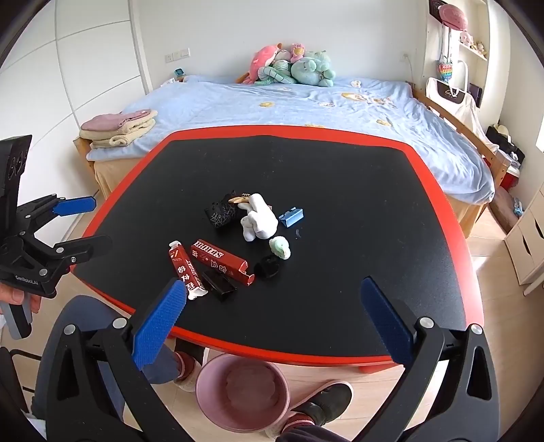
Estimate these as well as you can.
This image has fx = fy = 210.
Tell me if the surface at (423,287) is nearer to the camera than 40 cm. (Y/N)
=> Y
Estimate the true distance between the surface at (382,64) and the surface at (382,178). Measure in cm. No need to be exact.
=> 142 cm
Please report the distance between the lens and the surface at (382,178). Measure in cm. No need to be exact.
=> 36 cm
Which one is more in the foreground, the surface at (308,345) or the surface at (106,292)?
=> the surface at (308,345)
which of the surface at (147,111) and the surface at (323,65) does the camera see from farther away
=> the surface at (323,65)
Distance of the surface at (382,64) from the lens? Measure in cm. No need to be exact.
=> 106 cm
